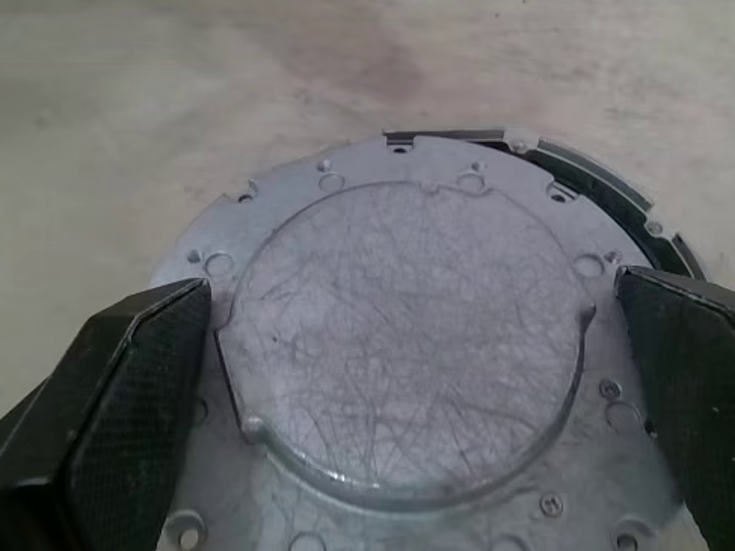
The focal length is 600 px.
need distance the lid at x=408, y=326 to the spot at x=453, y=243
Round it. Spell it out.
Two centimetres.
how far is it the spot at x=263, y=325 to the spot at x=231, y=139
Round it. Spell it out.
Eight centimetres.
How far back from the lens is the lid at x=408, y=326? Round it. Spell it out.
Ten centimetres.
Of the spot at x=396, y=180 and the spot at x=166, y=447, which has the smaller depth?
The spot at x=166, y=447.
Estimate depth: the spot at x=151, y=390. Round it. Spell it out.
Seven centimetres.
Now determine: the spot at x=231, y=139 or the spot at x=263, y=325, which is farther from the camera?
The spot at x=231, y=139.
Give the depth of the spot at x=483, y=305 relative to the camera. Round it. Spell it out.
Ten centimetres.
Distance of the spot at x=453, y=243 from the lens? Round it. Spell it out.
Ten centimetres.
